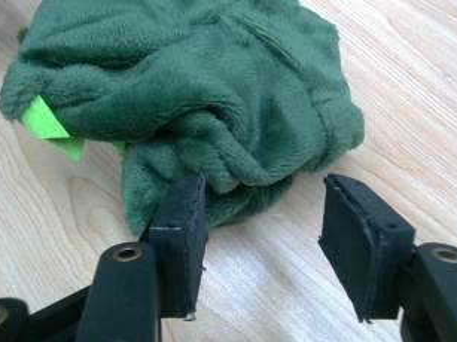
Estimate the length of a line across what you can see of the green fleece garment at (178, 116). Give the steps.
Physical span ≈ 13.2 cm
Edges: (6, 116), (360, 116)
Span in pixels = 360 - 6 = 354 px
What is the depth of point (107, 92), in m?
0.11
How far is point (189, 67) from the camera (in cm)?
10.6
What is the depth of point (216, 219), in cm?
12.7
